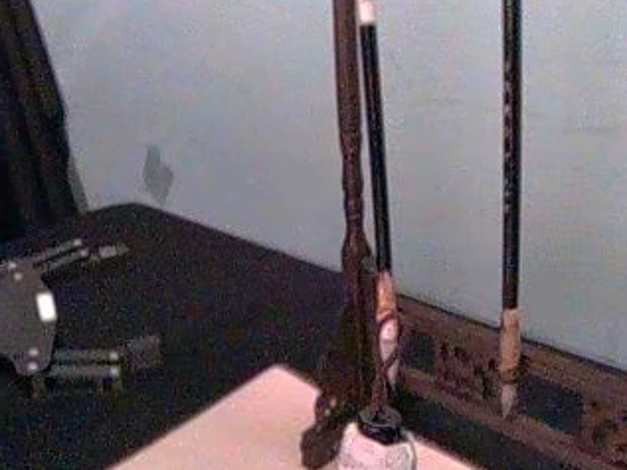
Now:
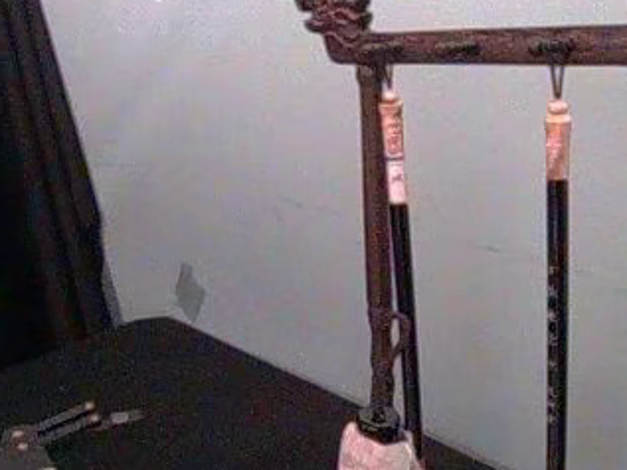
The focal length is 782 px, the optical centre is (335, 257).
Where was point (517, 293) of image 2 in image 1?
[474, 142]
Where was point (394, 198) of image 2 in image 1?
[364, 18]
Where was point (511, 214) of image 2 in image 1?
[468, 65]
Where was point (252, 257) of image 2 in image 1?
[219, 133]
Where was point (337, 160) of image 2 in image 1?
[301, 27]
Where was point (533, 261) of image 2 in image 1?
[489, 109]
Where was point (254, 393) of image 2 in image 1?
[225, 262]
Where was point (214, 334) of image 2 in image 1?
[183, 215]
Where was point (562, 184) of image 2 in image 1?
out of view
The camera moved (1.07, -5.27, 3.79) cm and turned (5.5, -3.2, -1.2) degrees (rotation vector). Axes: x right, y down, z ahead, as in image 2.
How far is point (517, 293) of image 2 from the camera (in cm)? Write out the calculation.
Same point in image 1: (474, 142)
Lens distortion: small
With the camera's turn undone = (474, 142) rotated by (-5.5, 3.2, 1.2) degrees = (520, 220)
Disparity in y = 220 - 293 = -73 px
Pixels from centre = 220 - 257 = -37 px
Depth = (focal length * move down - pixels from centre * move ahead) / disparity = (782 * (-5.27) - (-37) * 3.79) / (-73) = (-4121.14 - (-140.23)) / (-73) = -3980.91 / (-73) = 54.5 cm
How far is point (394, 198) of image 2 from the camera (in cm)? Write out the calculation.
Same point in image 1: (364, 18)
Lens distortion: small
With the camera's turn undone = (364, 18) rotated by (-5.5, 3.2, 1.2) degrees = (411, 98)
Disparity in y = 98 - 198 = -100 px
Pixels from centre = 98 - 257 = -159 px
Depth = (focal length * move down - pixels from centre * move ahead) / disparity = (782 * (-5.27) - (-159) * 3.79) / (-100) = (-4121.14 - (-602.61)) / (-100) = -3518.53 / (-100) = 35.2 cm
